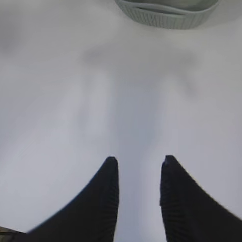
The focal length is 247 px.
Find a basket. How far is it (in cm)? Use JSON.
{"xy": [167, 15], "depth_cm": 31.9}
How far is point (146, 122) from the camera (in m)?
0.388
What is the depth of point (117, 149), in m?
0.389
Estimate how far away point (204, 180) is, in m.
0.374
